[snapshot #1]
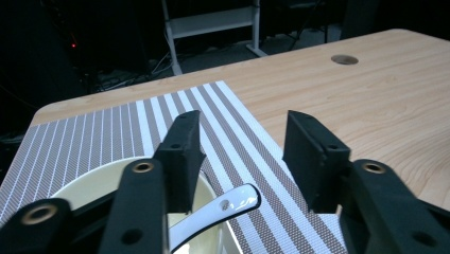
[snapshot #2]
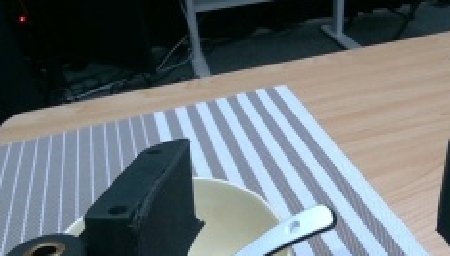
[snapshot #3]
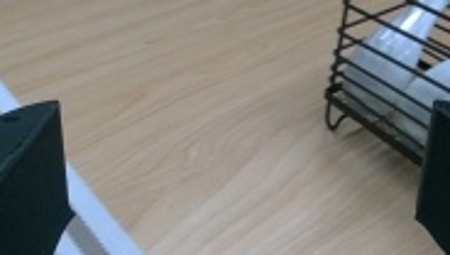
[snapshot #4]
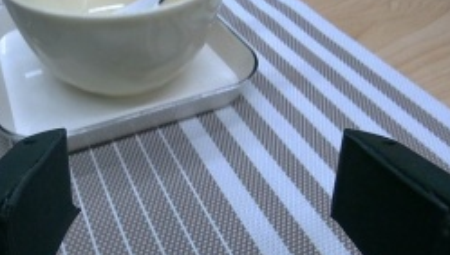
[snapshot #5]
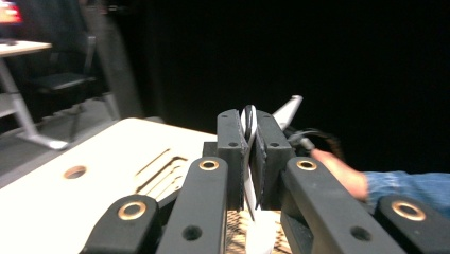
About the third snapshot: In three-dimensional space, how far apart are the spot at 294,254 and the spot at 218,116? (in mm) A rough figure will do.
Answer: roughly 126 millimeters
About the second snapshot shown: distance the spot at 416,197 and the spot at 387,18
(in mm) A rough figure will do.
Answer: roughly 2295 millimeters
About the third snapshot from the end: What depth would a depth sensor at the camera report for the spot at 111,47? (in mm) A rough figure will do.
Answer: roughly 448 millimeters
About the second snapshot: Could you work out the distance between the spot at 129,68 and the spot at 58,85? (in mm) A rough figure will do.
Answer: roughly 309 millimeters
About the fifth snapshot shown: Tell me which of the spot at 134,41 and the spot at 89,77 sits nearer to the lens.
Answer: the spot at 134,41
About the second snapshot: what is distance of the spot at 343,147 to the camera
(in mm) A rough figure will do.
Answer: roughly 372 millimeters
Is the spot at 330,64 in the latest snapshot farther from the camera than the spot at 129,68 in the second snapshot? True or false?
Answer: false
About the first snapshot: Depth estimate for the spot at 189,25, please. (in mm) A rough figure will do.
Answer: roughly 1835 millimeters
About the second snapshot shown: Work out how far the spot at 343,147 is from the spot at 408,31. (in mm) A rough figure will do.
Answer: roughly 2044 millimeters
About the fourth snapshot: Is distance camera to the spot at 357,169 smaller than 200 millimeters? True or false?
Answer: true
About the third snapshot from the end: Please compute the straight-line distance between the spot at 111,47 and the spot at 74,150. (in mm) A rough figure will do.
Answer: roughly 132 millimeters
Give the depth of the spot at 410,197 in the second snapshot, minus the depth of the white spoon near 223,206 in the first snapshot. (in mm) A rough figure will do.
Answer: 176 millimeters
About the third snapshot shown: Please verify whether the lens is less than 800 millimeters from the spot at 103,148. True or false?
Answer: true
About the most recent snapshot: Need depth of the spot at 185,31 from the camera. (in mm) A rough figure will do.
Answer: roughly 1243 millimeters
